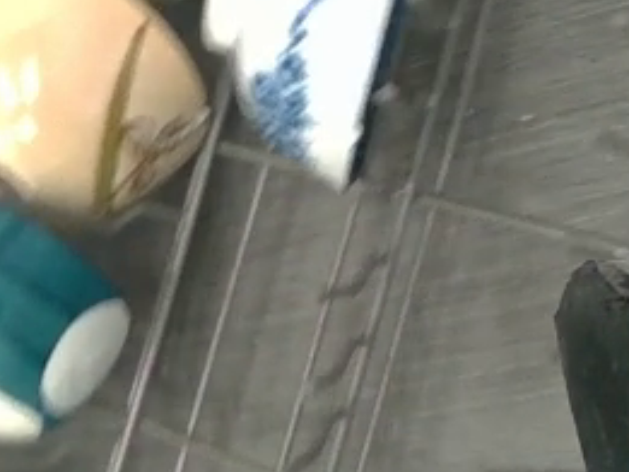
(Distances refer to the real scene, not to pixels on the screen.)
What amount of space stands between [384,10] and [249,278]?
0.169 metres

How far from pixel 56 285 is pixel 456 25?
18.1 cm

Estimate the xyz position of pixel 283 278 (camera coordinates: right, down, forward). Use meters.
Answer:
(-0.013, 0.016, 0.417)

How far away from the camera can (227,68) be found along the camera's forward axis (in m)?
0.392

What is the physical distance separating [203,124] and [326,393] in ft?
0.371

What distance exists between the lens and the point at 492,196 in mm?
387

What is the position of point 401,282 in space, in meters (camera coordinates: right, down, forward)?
(0.033, 0.017, 0.397)

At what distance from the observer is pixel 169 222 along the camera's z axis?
0.442 meters

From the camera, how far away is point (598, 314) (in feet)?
0.438

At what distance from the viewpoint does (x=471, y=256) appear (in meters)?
0.388

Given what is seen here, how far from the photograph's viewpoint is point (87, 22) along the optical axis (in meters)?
0.334

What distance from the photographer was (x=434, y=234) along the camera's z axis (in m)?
0.395

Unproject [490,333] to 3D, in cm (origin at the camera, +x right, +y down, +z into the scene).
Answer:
(6.3, 3.5, 38.2)

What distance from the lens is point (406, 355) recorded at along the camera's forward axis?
39.4 centimetres

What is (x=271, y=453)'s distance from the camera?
16.21 inches
